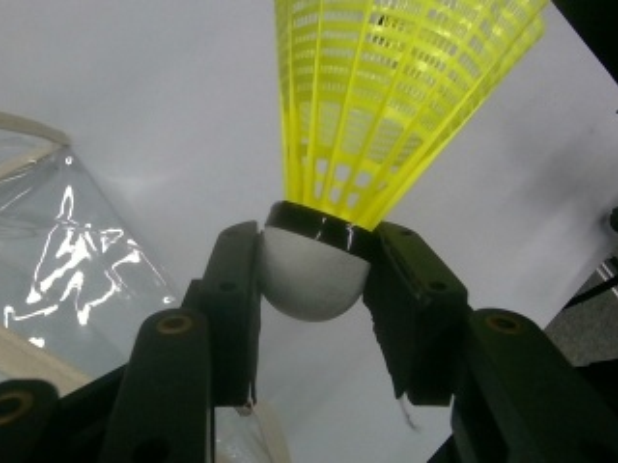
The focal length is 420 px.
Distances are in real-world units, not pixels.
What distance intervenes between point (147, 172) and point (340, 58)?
0.269m

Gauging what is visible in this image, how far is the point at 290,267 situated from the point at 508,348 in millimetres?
44

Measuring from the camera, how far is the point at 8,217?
0.275 meters

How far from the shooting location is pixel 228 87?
357mm

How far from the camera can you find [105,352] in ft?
0.911

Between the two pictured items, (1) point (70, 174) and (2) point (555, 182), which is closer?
(1) point (70, 174)

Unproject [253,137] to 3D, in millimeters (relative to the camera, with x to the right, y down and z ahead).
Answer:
(-47, -80, 354)

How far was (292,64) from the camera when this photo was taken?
87 millimetres

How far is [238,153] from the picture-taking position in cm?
34.6

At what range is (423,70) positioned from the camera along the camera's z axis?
82mm

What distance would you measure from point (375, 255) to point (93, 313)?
0.254 metres

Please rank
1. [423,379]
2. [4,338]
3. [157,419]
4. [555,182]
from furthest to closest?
[555,182] > [4,338] > [423,379] > [157,419]

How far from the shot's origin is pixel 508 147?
1.478ft

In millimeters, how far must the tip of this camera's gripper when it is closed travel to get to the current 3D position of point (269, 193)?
239

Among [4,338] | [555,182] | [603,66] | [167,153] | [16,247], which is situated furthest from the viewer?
[603,66]

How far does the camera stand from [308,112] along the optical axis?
8.8cm

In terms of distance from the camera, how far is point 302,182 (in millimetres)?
92

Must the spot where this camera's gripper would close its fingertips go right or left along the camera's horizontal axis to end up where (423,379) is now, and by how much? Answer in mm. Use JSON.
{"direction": "right", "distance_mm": 21}

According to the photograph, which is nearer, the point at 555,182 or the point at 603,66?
the point at 555,182

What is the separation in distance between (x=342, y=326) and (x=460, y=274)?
128 mm

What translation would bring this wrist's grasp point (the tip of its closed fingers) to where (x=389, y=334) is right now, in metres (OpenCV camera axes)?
(0.016, 0.014, -0.025)

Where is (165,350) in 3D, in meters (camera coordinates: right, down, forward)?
(-0.022, 0.018, 0.061)

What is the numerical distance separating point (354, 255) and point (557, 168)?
1.504ft

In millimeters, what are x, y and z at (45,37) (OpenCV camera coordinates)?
(-207, -153, 311)

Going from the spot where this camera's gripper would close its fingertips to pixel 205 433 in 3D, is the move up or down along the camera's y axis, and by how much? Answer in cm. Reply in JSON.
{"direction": "down", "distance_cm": 1.6}

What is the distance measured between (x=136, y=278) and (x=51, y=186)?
9.1cm
